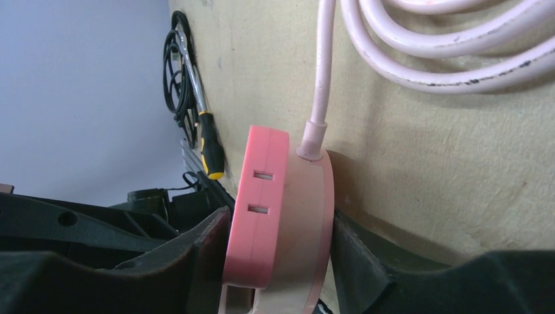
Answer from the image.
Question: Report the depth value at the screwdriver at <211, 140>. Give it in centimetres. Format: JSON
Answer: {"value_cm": 39.0}

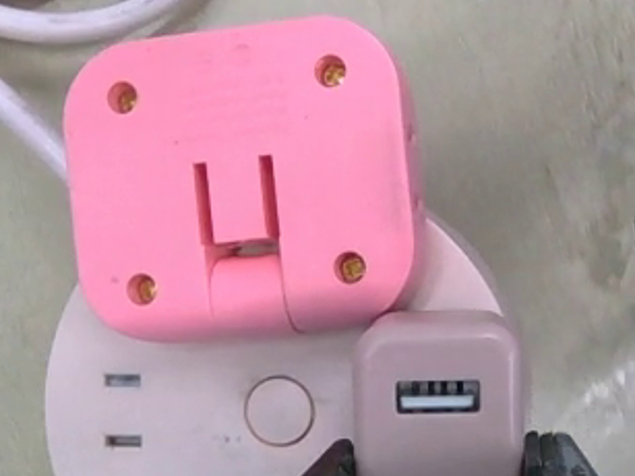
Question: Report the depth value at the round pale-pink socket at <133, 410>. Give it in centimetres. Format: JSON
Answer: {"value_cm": 18.3}

